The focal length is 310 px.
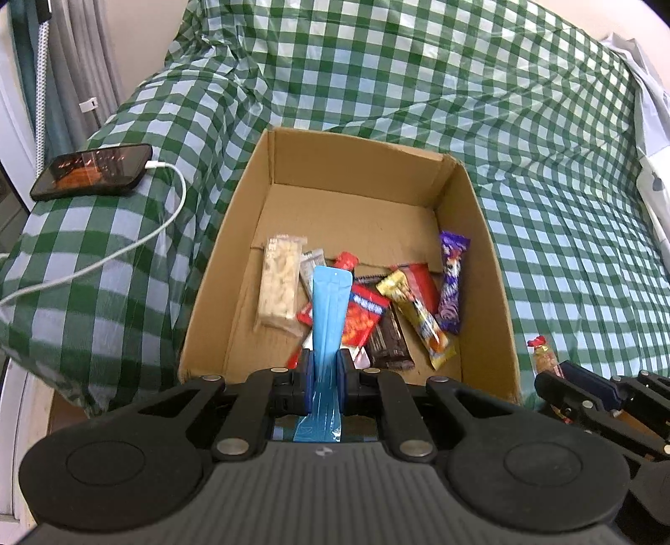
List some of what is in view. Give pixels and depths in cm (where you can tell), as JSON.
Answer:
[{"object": "phone", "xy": [92, 172], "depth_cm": 26.2}, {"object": "white cable", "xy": [140, 242]}, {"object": "cardboard box", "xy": [485, 235], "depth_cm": 32.2}, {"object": "green checked cloth", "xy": [418, 76], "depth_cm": 55.3}, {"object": "long blue packet", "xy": [328, 319], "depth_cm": 16.9}]

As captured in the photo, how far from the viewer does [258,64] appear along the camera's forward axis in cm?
53.2

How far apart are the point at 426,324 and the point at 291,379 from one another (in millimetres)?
255

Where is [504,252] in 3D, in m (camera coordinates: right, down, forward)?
(0.313, -0.049, 0.482)

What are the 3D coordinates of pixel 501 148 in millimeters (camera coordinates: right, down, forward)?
(410, -308, 598)

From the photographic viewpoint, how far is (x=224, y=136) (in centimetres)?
49.3

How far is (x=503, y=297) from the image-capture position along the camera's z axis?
27.2 centimetres

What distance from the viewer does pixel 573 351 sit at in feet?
1.220

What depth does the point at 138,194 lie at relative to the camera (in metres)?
0.287

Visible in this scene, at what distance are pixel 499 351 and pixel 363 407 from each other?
22.8 cm

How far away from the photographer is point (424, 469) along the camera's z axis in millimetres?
52

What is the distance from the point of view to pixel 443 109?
562mm

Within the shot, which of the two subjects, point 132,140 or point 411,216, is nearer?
point 132,140

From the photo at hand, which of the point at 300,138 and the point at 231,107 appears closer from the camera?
the point at 300,138

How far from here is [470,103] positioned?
553mm

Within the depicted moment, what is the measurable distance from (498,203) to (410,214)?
9.47 inches

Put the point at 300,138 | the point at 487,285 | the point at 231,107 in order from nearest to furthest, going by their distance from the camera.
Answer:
the point at 487,285 < the point at 300,138 < the point at 231,107

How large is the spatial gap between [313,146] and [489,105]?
46.0cm
